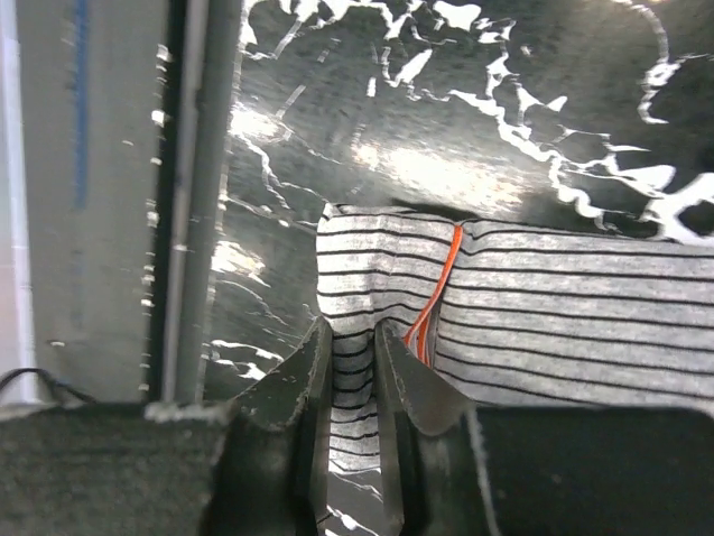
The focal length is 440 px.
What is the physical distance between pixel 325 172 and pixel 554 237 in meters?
0.087

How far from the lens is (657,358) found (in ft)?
0.410

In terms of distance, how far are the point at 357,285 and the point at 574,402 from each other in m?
0.076

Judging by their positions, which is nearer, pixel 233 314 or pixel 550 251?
pixel 550 251

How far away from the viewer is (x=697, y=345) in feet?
0.394

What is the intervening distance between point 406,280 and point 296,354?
5.0cm

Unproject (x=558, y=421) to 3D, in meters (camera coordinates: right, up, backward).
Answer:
(0.015, -0.012, -0.033)

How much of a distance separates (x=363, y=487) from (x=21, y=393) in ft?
0.987

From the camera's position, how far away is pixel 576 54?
123mm

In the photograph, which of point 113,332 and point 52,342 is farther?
point 52,342

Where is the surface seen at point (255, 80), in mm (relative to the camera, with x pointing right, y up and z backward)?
(-41, 76, -179)

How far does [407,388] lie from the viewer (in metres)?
0.087

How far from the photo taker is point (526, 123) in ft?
0.438

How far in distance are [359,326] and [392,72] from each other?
8.7 cm

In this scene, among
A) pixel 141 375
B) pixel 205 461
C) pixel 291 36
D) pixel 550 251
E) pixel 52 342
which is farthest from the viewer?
pixel 52 342

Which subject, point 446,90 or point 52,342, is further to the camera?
point 52,342

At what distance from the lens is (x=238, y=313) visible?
0.211 m

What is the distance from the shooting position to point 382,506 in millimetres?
193

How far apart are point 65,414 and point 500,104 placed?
0.137m

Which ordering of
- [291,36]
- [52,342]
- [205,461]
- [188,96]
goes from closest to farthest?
1. [205,461]
2. [291,36]
3. [188,96]
4. [52,342]

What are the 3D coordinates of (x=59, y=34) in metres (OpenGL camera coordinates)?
(-0.153, 0.120, -0.226)

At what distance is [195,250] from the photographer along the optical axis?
222 millimetres

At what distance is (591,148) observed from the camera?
0.415ft
